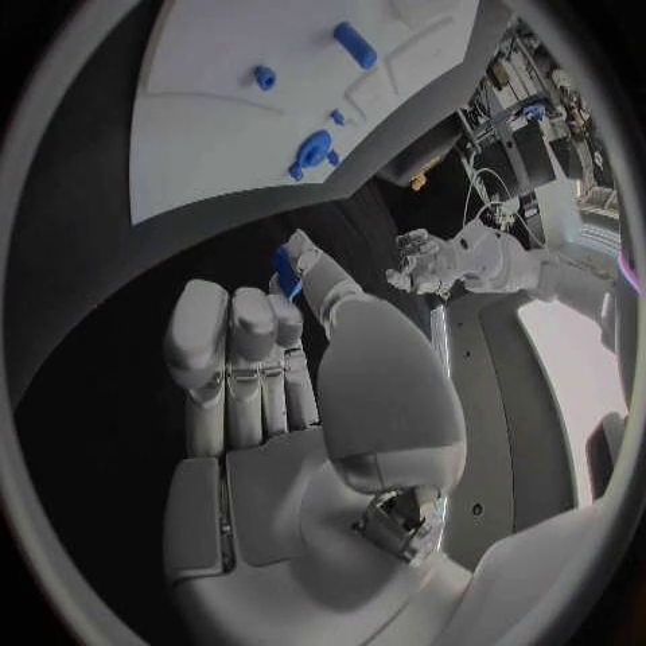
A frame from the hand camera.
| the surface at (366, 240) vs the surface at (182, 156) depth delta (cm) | 131.0 |
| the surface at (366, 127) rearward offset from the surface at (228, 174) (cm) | 8.3 |
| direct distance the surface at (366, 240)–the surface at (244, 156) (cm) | 140.2 |
